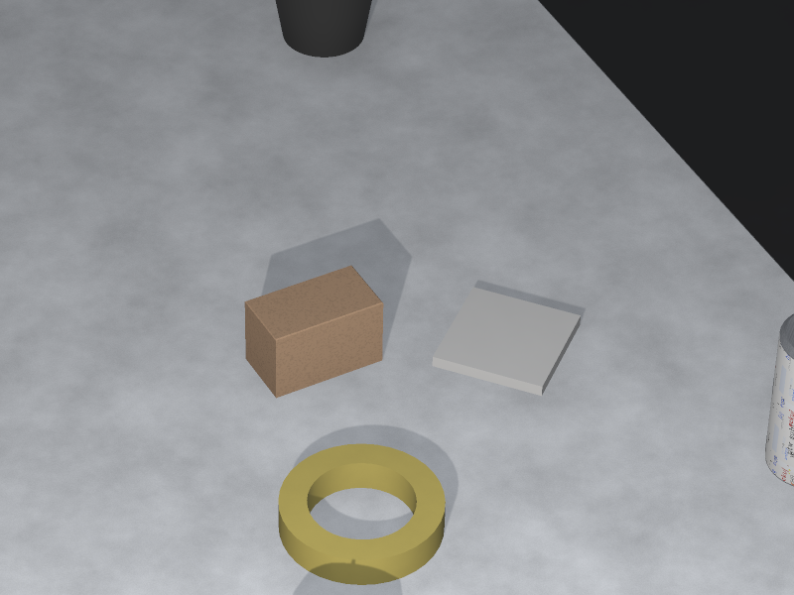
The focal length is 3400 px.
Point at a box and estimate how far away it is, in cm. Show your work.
Location: (314, 330)
Edges: (246, 354), (382, 308)
Size in pixels = √((382 - 246)² + (354 - 308)²) = 144 px
Real size ≈ 10.7 cm
Distance from the camera = focal length × real size / size in pixels = 3400 × 10.7 / 144 = 252.6 cm
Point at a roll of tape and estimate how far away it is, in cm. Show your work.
Location: (361, 553)
Edges: (278, 514), (444, 514)
Size in pixels = 444 - 278 = 166 px
Real size ≈ 11.4 cm
Distance from the camera = focal length × real size / size in pixels = 3400 × 11.4 / 166 = 233.5 cm
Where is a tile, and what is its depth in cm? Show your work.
Location: (506, 341)
Edges: (450, 325), (561, 356)
Size in pixels = √((561 - 450)² + (356 - 325)²) = 115 px
Real size ≈ 8.7 cm
Distance from the camera = focal length × real size / size in pixels = 3400 × 8.7 / 115 = 257.2 cm
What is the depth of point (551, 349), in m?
2.495
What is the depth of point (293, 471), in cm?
237.0
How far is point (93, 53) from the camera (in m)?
2.777
